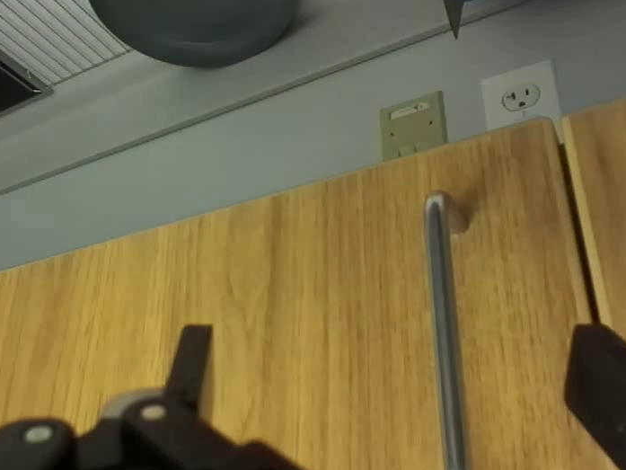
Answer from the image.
cupboard door position in the image	column 255, row 300
